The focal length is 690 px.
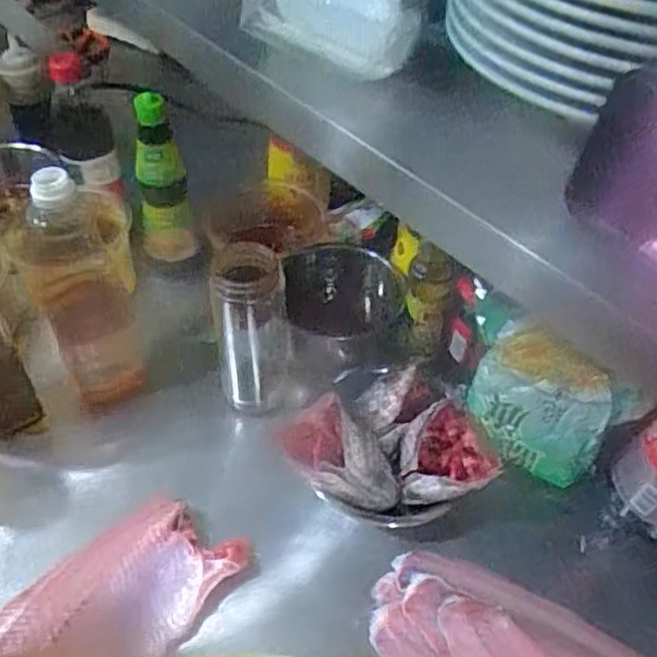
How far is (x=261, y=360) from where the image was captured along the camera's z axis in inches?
26.12

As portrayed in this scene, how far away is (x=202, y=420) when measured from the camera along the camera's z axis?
2.286ft

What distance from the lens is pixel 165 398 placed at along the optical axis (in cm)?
70.5

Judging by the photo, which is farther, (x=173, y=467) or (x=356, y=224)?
(x=356, y=224)

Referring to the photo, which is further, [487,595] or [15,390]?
[15,390]

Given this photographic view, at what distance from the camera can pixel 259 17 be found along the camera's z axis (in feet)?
1.540

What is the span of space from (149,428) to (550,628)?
412 millimetres

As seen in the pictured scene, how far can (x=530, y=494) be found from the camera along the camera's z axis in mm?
654

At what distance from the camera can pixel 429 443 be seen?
599 millimetres

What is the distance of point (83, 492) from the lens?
2.191 feet

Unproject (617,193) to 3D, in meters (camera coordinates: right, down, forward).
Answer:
(0.151, -0.071, 0.360)

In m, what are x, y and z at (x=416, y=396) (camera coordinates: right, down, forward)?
(0.084, 0.065, 0.655)

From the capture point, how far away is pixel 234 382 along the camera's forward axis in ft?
2.184

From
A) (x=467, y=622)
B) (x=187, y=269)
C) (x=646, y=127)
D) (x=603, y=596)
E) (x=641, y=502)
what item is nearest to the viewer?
(x=646, y=127)

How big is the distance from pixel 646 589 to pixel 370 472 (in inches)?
11.51

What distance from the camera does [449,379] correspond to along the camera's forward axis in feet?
2.274

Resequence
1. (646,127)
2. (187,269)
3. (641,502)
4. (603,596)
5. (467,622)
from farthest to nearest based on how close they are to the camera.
(187,269), (603,596), (641,502), (467,622), (646,127)

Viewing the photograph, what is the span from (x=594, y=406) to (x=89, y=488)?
475mm

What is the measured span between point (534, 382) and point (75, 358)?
435mm

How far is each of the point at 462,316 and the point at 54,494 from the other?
1.403 ft

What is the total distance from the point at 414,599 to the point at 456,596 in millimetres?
34

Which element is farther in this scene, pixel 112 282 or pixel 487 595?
pixel 112 282

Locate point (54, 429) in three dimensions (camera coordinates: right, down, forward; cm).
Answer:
(-27.5, 10.1, 68.9)
